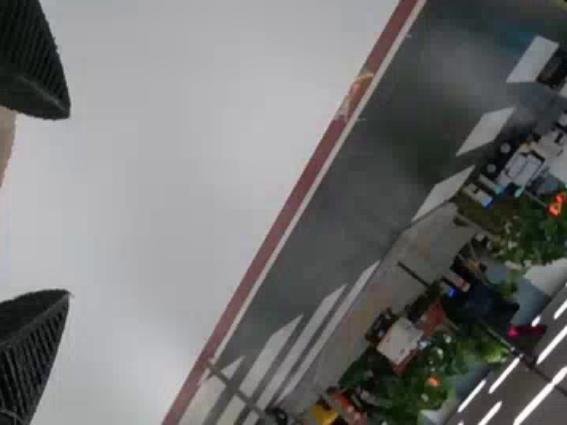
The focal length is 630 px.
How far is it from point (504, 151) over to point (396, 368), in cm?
451.4
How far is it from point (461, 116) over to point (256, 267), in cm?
290.9
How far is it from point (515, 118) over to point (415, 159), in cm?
413.8
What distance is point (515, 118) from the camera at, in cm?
869.0
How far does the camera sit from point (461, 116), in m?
5.629
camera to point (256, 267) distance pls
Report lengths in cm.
365.2
